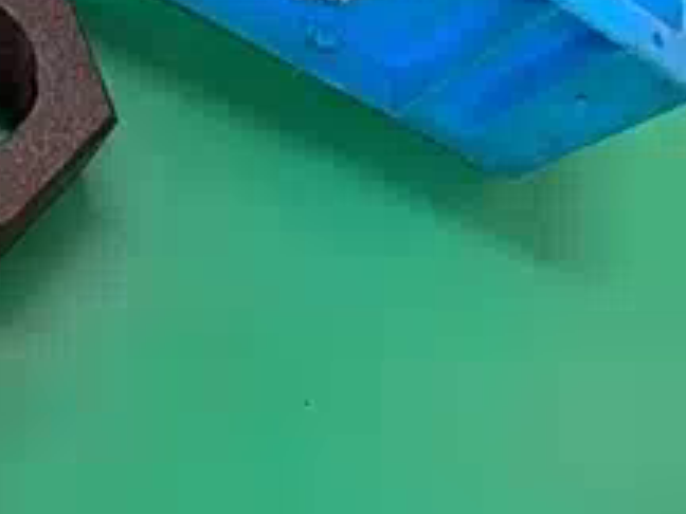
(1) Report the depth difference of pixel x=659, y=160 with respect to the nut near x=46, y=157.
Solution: 0.259 m
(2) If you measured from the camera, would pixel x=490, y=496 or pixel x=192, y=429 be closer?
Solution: pixel x=192, y=429
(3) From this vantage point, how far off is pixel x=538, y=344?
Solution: 0.341 m
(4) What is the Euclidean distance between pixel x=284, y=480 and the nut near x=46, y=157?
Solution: 0.144 m
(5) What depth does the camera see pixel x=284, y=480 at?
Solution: 0.252 m
